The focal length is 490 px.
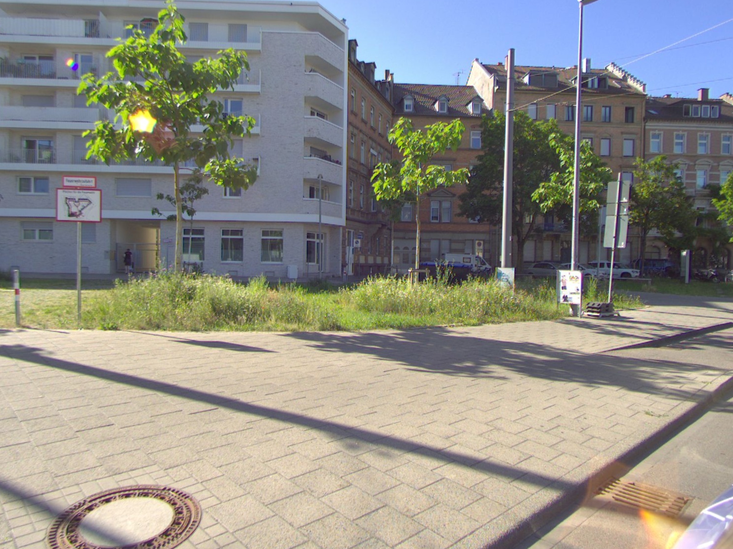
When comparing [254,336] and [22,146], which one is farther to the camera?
[22,146]

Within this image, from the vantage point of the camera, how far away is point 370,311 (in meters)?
12.1

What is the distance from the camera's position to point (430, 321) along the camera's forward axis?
10665 mm

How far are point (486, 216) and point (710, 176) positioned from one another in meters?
29.7

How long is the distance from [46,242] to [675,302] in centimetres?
3632

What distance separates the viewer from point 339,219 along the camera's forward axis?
3642 centimetres

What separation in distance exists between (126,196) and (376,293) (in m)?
25.8

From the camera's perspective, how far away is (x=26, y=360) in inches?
222

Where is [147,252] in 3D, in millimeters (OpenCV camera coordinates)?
(-18716, -1804, 40448)

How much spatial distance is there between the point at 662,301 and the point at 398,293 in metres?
12.7

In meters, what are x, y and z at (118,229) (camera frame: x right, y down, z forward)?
(-18.06, -3.15, 34.27)

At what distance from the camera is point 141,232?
38943 mm

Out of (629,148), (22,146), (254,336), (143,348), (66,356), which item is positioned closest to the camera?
(66,356)

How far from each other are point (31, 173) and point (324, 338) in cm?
3319

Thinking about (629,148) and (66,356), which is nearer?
(66,356)

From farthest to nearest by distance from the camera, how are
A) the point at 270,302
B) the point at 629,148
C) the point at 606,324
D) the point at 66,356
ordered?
the point at 629,148 > the point at 606,324 > the point at 270,302 > the point at 66,356

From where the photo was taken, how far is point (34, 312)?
9.58m

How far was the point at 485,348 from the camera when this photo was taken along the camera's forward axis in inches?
320

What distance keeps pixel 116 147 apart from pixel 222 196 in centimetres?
2425

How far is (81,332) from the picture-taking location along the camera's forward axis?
7.59 metres

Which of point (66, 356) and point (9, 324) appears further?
point (9, 324)

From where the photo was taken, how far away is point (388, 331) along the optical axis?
30.3 ft

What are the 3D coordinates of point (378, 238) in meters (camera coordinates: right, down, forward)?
(1.11, -3.35, 46.90)
